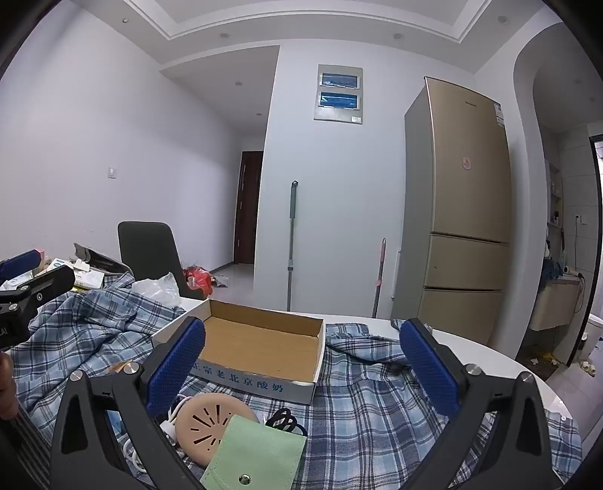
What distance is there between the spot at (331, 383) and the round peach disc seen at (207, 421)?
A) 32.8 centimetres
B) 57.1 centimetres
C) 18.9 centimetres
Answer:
C
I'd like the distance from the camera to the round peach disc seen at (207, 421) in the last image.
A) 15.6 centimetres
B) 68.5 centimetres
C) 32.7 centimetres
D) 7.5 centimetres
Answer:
A
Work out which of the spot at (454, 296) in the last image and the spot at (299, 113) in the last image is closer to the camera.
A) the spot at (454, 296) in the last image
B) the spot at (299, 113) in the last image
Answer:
A
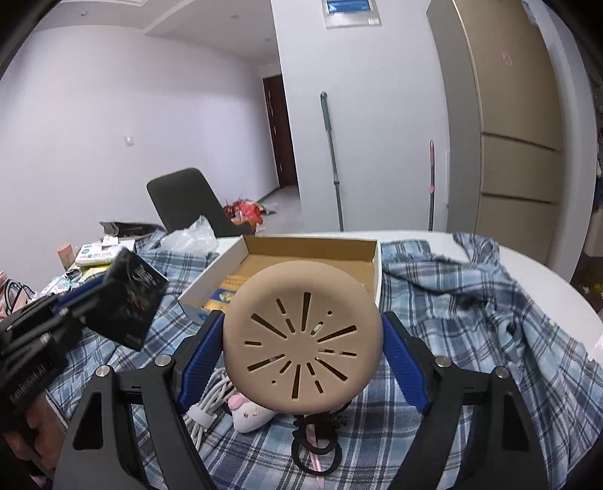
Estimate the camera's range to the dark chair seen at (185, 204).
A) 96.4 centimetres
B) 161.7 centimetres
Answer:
A
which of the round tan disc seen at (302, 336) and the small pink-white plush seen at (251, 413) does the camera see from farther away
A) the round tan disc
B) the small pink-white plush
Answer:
B
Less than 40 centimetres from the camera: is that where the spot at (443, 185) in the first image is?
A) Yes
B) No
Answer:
B
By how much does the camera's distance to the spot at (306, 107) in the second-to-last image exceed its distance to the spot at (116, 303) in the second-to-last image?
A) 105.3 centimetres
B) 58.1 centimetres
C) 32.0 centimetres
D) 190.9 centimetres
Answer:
A
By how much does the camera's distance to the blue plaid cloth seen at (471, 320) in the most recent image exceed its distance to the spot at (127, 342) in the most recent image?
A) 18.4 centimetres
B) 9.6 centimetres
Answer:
B
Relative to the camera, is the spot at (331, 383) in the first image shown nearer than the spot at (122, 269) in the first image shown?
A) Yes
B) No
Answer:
A
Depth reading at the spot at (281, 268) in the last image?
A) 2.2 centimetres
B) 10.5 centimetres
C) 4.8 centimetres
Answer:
B
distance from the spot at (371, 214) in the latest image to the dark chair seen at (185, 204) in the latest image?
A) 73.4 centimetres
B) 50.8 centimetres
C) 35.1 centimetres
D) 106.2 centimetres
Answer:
D
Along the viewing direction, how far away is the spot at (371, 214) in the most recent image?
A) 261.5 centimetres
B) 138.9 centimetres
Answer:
B
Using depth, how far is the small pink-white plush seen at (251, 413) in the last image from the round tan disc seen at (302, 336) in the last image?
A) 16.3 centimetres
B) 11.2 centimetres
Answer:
B
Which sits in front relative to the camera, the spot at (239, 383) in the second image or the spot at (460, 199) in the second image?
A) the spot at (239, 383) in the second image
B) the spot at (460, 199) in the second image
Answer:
A
